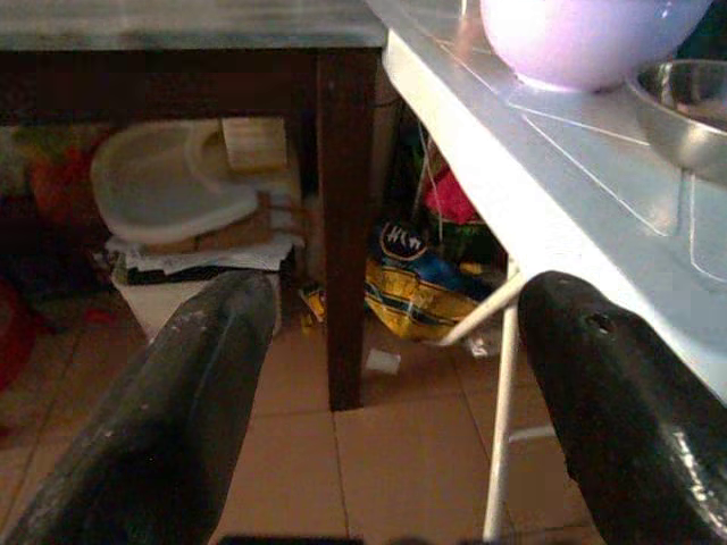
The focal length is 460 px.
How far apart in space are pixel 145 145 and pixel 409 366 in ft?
2.501

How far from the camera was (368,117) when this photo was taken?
49.9 cm

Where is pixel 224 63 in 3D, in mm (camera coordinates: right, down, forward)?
(-133, -193, 437)

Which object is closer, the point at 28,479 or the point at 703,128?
the point at 703,128

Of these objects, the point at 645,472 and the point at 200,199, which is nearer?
the point at 645,472

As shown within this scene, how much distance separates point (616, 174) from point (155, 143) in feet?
3.464

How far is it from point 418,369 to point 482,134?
2.551 ft

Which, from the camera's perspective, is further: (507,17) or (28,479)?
(28,479)

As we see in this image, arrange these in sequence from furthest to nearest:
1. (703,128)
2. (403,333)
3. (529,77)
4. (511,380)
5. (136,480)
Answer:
(403,333) > (511,380) > (529,77) > (703,128) > (136,480)

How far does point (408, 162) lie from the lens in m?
1.139

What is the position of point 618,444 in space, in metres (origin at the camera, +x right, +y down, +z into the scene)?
(0.035, 0.024, 0.063)

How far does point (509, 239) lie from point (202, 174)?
2.888 feet

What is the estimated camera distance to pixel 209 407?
0.066 metres

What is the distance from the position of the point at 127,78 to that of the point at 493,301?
50.6 centimetres

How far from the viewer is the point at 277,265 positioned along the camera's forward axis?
879 millimetres

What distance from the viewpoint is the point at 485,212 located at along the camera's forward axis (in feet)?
0.821

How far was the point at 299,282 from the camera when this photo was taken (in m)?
0.972

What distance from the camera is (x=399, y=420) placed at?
0.895 meters

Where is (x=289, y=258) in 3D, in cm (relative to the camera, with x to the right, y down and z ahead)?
(-14.8, -2.0, 89.5)

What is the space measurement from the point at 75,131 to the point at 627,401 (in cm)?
115.1

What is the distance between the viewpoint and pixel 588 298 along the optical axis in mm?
84

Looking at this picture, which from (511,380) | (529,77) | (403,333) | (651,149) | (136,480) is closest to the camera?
(136,480)

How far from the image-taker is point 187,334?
69 mm
